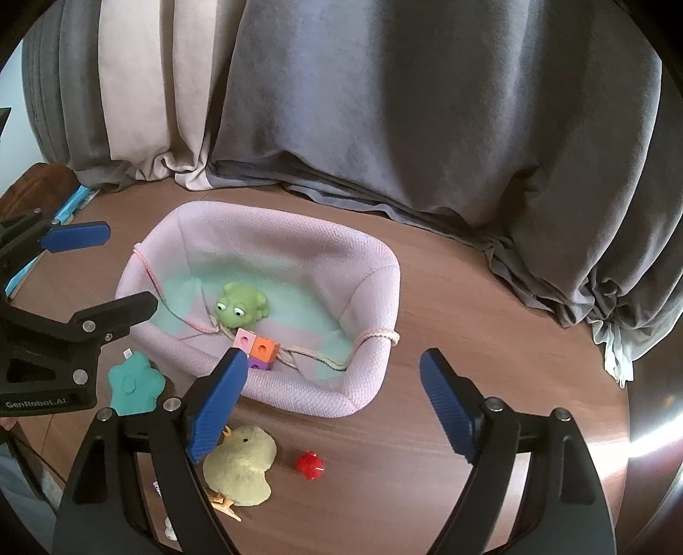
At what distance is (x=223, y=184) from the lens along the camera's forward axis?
0.44 m

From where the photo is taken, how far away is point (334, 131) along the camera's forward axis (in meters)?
0.34

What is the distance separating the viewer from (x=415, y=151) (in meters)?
0.33

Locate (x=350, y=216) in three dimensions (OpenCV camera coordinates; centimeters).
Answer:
(2.6, -10.2, 42.2)

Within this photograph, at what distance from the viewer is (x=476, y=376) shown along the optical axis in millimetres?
265

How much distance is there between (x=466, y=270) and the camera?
373mm

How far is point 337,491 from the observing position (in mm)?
183

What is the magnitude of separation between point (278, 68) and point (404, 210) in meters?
0.29

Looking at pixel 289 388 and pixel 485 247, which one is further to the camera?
pixel 485 247

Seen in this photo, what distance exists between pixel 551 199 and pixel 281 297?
37.2 centimetres

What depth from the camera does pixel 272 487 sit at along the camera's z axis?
0.18 meters

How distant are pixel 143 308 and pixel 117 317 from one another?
17mm

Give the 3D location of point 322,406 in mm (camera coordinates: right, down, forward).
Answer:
(-8, 77, 146)

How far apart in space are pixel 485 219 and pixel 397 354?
10.39 inches

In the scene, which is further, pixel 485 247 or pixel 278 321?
pixel 485 247

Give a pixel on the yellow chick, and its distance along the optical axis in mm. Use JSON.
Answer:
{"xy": [246, 463], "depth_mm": 160}

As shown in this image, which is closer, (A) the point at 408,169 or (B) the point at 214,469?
(B) the point at 214,469

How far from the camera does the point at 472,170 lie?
0.948 ft
